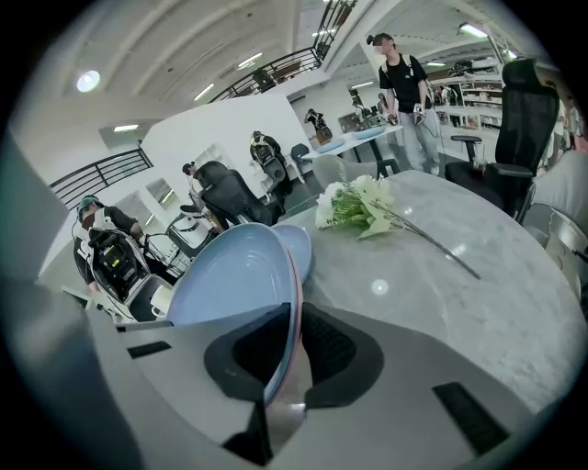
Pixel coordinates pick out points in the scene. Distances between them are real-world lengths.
pixel (x=278, y=110) to pixel (x=351, y=191) straight line - 3.55 metres.
pixel (x=248, y=175) to pixel (x=179, y=171) straight line - 1.89 metres.
pixel (x=355, y=262) to pixel (x=267, y=129) straight line - 3.56 metres.
depth reading for pixel (x=179, y=171) - 2.74 metres.
nearer of pixel (x=267, y=129) and pixel (x=351, y=191) - Pixel (x=351, y=191).
pixel (x=248, y=175) camera depth - 3.12 metres.
more distant of pixel (x=355, y=262) / pixel (x=175, y=255) - Pixel (x=175, y=255).
